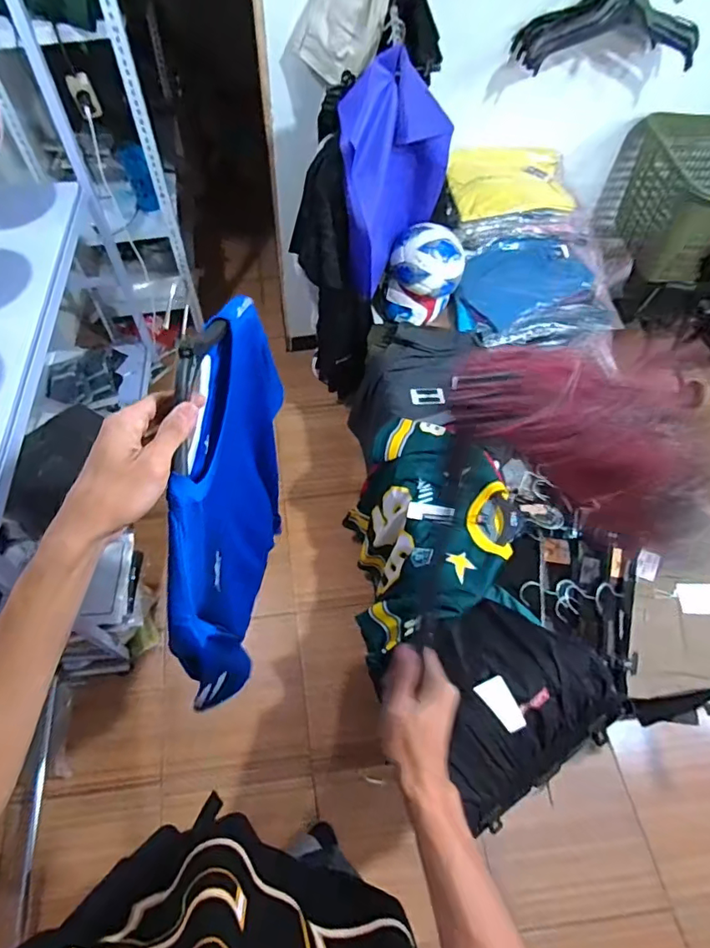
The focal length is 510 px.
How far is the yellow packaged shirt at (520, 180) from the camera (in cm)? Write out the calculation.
Opposite edges: (448, 186), (561, 175)
Actual span ≈ 33.5 cm
Span in pixels = √((561 − 448)² + (186 − 175)²) = 114 px
Depth = focal length × actual span / span in pixels = 510 × 33.5 / 114 = 149.9 cm
